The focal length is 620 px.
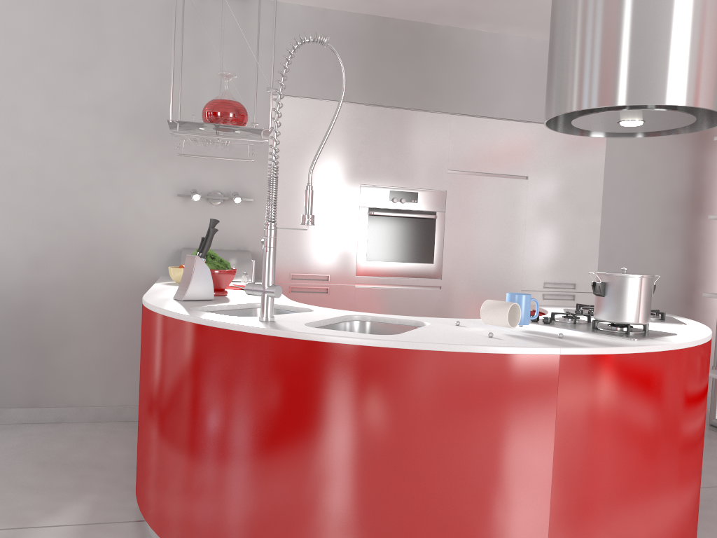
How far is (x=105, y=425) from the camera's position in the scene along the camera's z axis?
3.63 metres

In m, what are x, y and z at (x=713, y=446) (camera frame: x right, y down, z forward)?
(2.18, 1.09, 3.81)

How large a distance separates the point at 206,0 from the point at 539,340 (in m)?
2.99

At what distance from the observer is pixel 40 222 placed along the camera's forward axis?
3.57 meters

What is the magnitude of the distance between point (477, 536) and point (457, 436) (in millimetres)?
289

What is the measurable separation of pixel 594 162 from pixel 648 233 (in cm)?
69

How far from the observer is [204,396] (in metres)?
1.95

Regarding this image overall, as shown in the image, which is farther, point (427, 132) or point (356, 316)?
point (427, 132)

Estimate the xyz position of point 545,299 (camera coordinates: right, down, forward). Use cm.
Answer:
(132, 22, 440)

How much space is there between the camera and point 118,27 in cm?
361

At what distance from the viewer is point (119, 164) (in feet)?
12.0

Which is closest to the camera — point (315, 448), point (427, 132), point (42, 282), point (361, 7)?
point (315, 448)

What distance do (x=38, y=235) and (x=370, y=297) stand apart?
2.02 m

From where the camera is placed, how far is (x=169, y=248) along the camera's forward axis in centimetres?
375

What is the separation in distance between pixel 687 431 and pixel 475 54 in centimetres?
292

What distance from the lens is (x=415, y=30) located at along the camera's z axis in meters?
4.05

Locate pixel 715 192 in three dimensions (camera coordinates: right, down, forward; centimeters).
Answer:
(270, -58, 470)

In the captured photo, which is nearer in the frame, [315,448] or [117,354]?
[315,448]

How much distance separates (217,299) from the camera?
255cm

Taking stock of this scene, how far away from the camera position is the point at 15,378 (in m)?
3.58

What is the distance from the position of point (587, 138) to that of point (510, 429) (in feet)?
10.7

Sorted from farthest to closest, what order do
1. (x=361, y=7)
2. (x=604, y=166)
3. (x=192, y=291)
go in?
(x=604, y=166) → (x=361, y=7) → (x=192, y=291)

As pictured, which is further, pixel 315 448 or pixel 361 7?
pixel 361 7
